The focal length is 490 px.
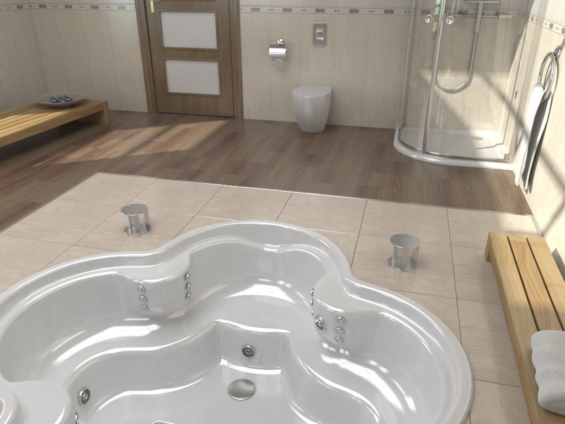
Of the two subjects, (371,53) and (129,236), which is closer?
(129,236)

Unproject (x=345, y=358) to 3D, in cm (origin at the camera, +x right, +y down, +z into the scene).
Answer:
(31, 71, 238)

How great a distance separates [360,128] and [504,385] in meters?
3.26

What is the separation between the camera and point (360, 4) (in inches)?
169

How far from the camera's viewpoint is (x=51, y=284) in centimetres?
241

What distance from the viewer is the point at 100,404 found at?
2479 millimetres

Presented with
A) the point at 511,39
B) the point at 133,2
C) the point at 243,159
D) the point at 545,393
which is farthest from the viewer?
the point at 133,2

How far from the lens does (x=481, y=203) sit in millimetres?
3145

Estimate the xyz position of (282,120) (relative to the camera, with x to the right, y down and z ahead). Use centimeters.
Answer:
(0, -92, 491)

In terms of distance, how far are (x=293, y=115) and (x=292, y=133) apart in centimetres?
40

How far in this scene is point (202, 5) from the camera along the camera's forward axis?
4.64 meters

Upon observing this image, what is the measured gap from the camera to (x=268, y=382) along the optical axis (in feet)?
8.60

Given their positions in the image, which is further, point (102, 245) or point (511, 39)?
point (511, 39)

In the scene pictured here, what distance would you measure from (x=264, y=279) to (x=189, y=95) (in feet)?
9.13

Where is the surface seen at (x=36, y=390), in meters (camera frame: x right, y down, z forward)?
(-0.91, 0.66, 1.80)

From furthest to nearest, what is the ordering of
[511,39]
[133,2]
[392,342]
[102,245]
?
[133,2], [511,39], [102,245], [392,342]

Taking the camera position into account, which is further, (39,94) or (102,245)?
(39,94)

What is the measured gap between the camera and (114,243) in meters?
2.69

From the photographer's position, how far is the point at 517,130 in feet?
11.7

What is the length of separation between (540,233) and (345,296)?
4.22ft

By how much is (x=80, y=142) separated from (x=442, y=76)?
10.1 ft

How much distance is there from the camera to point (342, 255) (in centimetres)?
253

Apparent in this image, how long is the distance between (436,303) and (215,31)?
11.8 ft
